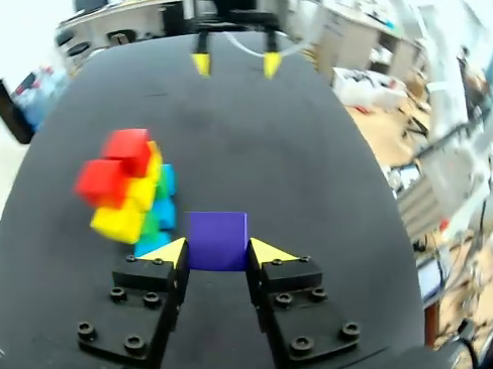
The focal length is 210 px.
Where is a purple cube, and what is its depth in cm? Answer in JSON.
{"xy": [217, 239], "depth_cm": 10.2}
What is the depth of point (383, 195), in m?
0.250
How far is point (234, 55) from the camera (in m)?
0.507
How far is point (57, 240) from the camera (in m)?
0.219
